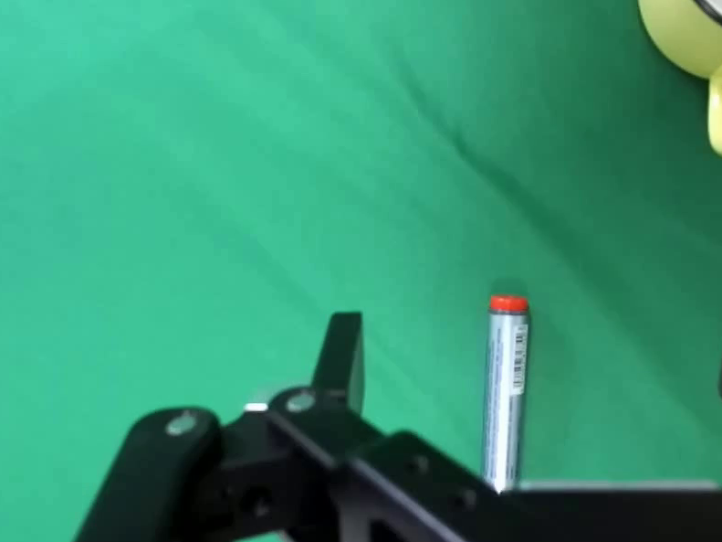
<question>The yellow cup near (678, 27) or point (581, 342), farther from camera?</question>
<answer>Point (581, 342).</answer>
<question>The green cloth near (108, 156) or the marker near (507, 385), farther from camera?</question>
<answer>The green cloth.</answer>
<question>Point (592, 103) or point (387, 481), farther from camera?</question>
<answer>Point (592, 103).</answer>
